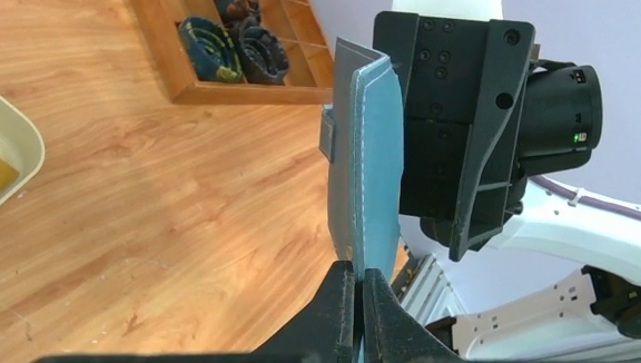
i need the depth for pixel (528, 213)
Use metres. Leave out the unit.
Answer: 0.377
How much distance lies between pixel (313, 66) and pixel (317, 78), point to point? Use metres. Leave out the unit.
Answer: 0.022
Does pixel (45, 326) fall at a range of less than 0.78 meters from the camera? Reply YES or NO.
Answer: YES.
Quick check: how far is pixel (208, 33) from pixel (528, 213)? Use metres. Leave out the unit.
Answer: 0.440
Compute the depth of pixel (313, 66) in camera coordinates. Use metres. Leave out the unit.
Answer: 0.818
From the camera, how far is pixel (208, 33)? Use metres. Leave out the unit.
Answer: 0.617
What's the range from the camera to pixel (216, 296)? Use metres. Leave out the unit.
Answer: 0.543
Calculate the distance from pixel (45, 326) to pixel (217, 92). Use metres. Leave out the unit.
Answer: 0.335
